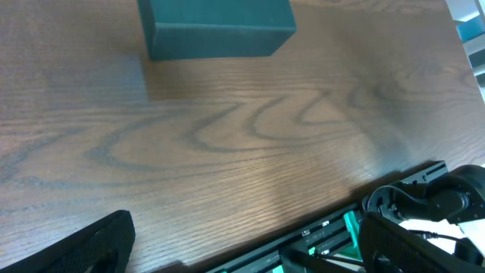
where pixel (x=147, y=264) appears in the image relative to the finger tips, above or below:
Below.
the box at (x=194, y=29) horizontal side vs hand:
Left.
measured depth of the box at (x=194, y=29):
28.9 cm.
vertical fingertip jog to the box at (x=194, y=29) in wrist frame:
5.9 cm up.
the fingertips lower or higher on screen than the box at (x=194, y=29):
Lower.
